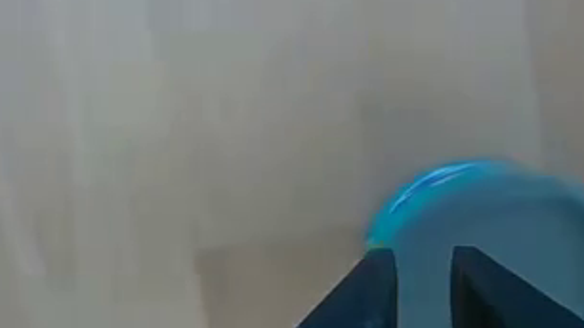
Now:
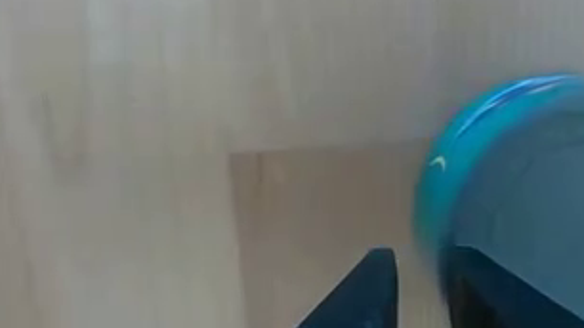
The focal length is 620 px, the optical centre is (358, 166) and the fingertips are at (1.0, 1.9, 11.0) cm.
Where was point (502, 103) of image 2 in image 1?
[419, 193]
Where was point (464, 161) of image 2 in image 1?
[390, 236]
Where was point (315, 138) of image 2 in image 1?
[265, 233]
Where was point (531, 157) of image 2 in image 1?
[447, 234]
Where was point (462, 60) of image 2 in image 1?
[385, 156]
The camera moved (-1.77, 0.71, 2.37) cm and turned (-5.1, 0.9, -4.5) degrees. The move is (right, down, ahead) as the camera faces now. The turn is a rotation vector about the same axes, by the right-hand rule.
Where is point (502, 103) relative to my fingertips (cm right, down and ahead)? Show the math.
Same point in image 1: (419, 193)
Lens distortion: small
With the camera's turn undone = (419, 193) rotated by (5.1, -0.9, 4.5) degrees = (409, 142)
Shift in x = 409 - 502 = -93 px
Pixels from centre = 409 - 358 = 51 px
Depth = (focal length × move right - pixels from centre × move ahead) / shift = (620 × (-1.77) - 51 × 2.37) / (-93) = (-1097.4 - 120.87) / (-93) = -1218.27 / (-93) = 13.1 cm
Right of the camera = (x - centre x) × depth / focal length = (502 - 358) × 13.1 / 620 = 3.0 cm
Down from the camera = (y - centre y) × depth / focal length = (103 - 166) × 13.1 / 620 = -1.3 cm
From the fingertips = (right, down, depth) - fingertips = (3.0, -1.3, 13.1) - (1.0, 1.9, 11.0) = (2.0, -3.2, 2.1) cm
If I closed now, would that point be between the fingertips? no
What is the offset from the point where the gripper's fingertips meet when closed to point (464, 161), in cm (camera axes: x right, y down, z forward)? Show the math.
Same point in image 1: (390, 236)
Lens distortion: small
With the camera's turn undone = (390, 236) rotated by (5.1, -0.9, 4.5) degrees = (377, 182)
Shift in x = 377 - 464 = -87 px
Pixels from centre = 377 - 358 = 19 px
Depth = (focal length × move right - pixels from centre × move ahead) / shift = (620 × (-1.77) - 19 × 2.37) / (-87) = (-1097.4 - 45.03) / (-87) = -1142.43 / (-87) = 13.1 cm
Right of the camera = (x - centre x) × depth / focal length = (464 - 358) × 13.1 / 620 = 2.2 cm
Down from the camera = (y - centre y) × depth / focal length = (161 - 166) × 13.1 / 620 = -0.1 cm
From the fingertips = (right, down, depth) - fingertips = (2.2, -0.1, 13.1) - (1.0, 1.9, 11.0) = (1.2, -2.0, 2.1) cm
If I closed now, would that point be between the fingertips? no
